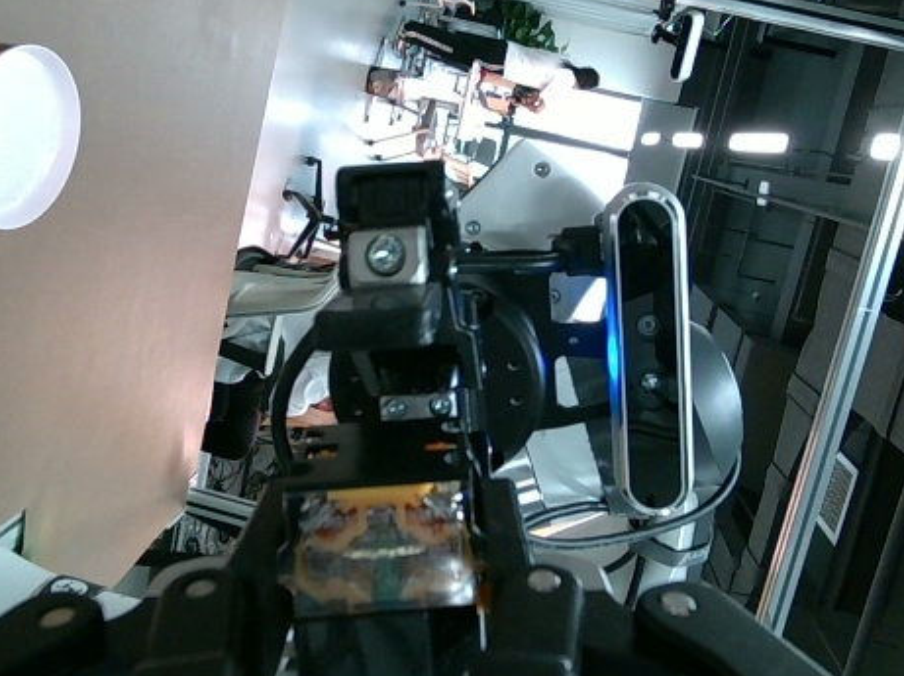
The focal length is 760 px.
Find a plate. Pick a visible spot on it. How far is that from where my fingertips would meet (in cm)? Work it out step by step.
Where the fingertips would meet: pixel (391, 521), depth ≈ 16.4 cm
Plate: pixel (12, 126), depth ≈ 76.5 cm
Ahead = object depth - fingertip depth = 76.5 - 16.4 = 60.1 cm
Right of the fingertips ≈ -42.2 cm
Down from the fingertips ≈ -17.1 cm
Distance = sqrt(ahead^2 + right^2 + down^2) = sqrt(60.1^2 + (-42.2)^2 + (-17.1)^2) = 75.4 cm
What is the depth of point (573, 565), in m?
0.141
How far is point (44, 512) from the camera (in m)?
1.019
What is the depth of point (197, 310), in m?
1.407
